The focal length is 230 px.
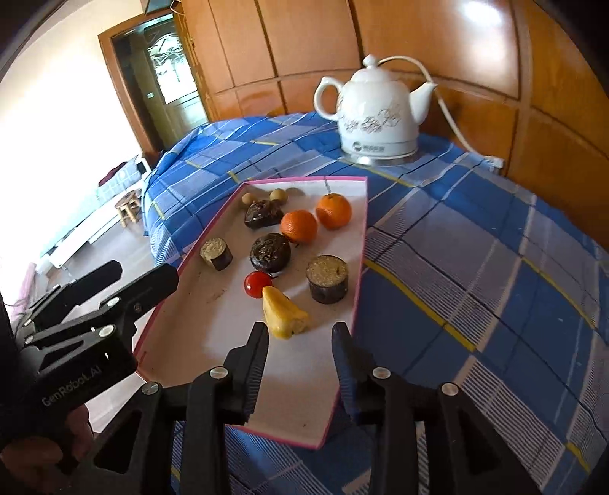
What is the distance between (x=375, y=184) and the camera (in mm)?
322

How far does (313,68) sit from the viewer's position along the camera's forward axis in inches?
20.30

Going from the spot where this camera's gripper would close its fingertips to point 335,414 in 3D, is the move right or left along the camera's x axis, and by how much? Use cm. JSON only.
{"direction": "right", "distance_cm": 2.5}

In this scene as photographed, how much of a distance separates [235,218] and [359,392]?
0.980 ft

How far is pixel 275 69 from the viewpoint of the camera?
2.021 ft

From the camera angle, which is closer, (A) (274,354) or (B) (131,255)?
(A) (274,354)

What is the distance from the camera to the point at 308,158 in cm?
41.2

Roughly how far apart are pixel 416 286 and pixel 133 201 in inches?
85.59

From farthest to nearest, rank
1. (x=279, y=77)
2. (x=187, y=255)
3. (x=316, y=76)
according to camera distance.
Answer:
(x=279, y=77)
(x=316, y=76)
(x=187, y=255)

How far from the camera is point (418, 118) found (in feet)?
0.97

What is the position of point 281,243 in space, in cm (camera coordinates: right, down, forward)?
(-1.9, -2.3, 23.5)

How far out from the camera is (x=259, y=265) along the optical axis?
0.756 ft

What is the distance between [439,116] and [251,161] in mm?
421

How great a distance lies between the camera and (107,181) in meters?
1.46

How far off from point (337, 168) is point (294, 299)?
0.26m

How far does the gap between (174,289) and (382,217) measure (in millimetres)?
240

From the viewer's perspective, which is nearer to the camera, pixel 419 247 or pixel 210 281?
pixel 419 247

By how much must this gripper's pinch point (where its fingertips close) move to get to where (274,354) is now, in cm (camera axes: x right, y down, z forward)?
(-2.2, 3.7, 5.5)

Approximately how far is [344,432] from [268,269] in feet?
0.53

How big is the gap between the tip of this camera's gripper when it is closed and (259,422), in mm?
90

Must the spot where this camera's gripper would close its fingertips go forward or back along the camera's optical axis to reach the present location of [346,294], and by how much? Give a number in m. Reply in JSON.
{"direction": "forward", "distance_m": 0.079}

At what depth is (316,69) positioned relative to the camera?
50.9cm

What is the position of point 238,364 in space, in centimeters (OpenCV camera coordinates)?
(-2.3, 3.7, 8.2)

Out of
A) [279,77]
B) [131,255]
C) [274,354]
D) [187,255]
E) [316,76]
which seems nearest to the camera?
[274,354]

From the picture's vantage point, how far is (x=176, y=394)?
0.07m

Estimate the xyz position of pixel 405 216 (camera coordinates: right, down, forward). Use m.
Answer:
(0.131, -0.061, 0.262)

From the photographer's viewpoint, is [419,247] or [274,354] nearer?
[274,354]
